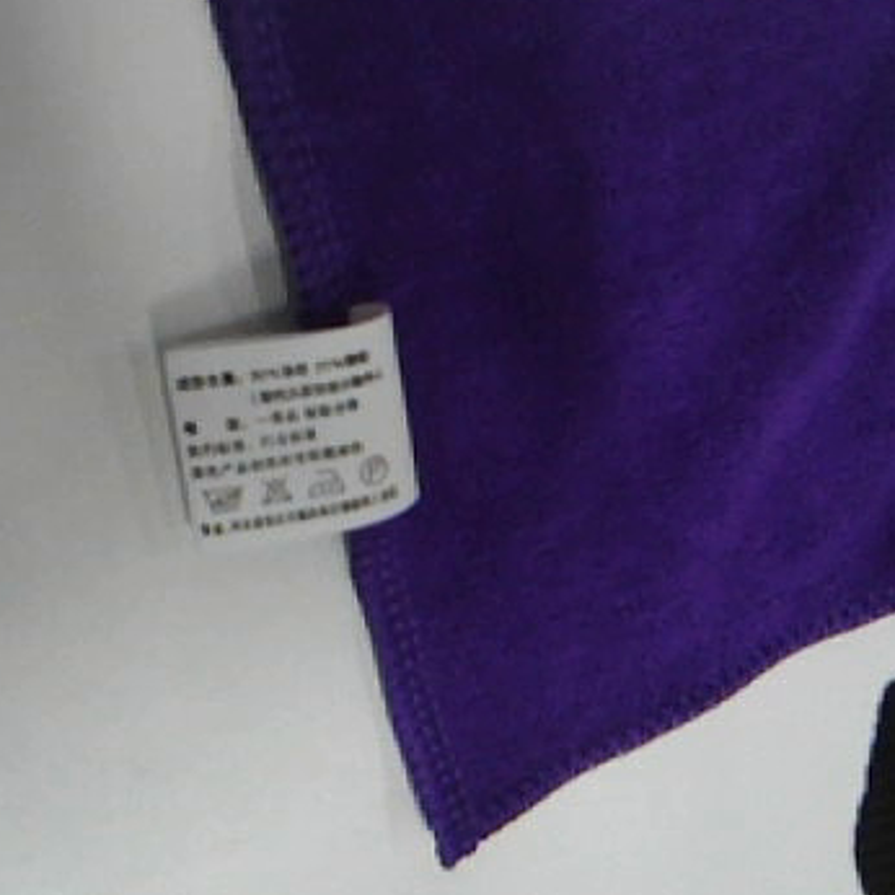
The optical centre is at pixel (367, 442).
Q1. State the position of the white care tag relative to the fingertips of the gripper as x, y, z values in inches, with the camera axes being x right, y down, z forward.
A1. (-0.4, -1.3, 1.1)

